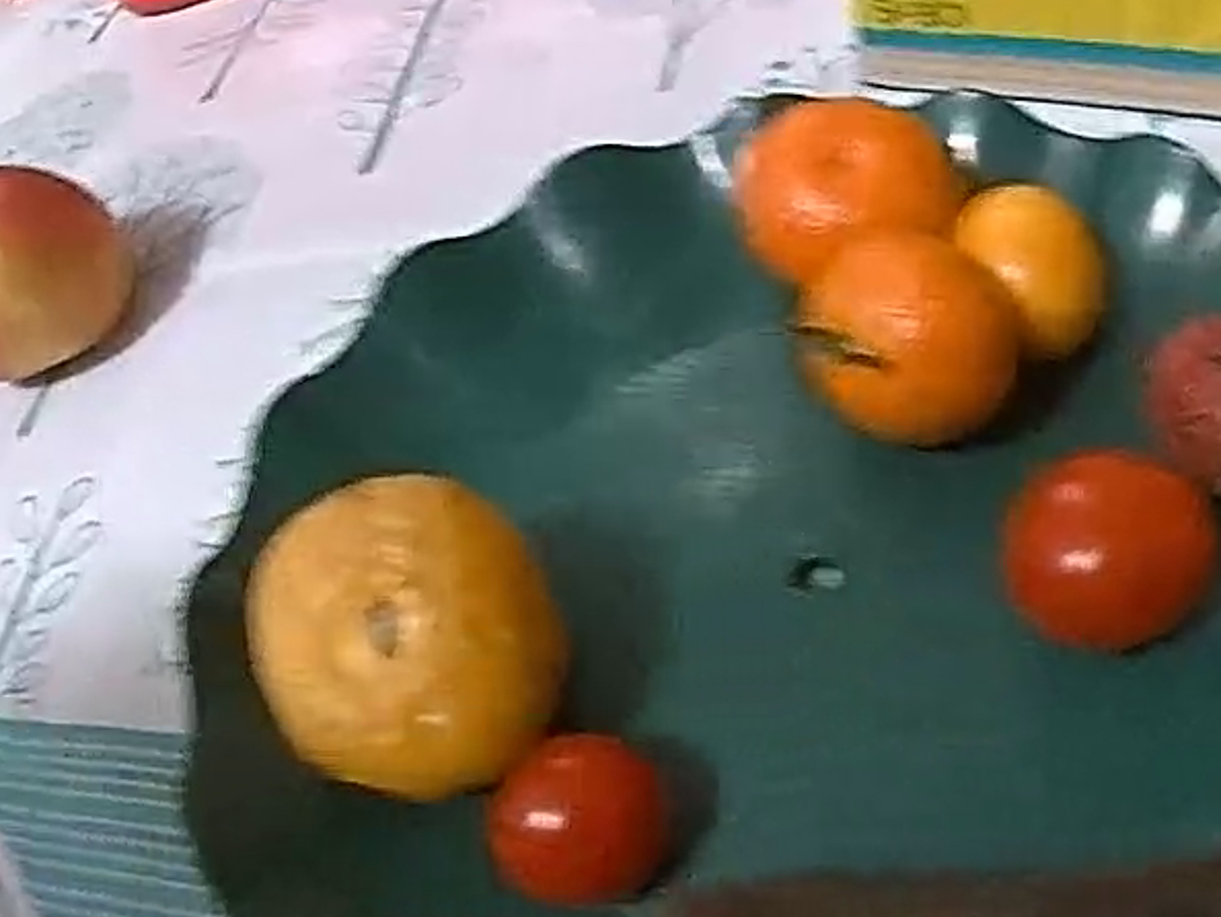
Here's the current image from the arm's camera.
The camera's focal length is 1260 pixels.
Smaller in real life: the small red fruit at [578, 809] or the large apple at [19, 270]?
=> The small red fruit.
Would you say the large apple is closer to the viewer than the small red fruit at [578, 809], or farther from the viewer?
=> Farther.
For the green plate at [784, 613], the stationary target, which direction must the yellow fruit at [397, 613] be moved horizontally in the image?
=> Right.
The camera is staying still. Which way should the large apple move so it's centred from side to side in the photo?
=> Right.
Looking at this image, is the green plate at [784, 613] placed to the right or the left of the small red fruit at [578, 809]?
=> Right.
To reach the large apple, which is stationary, would the yellow fruit at [397, 613] move closer to the camera or farther from the camera?
=> Farther.
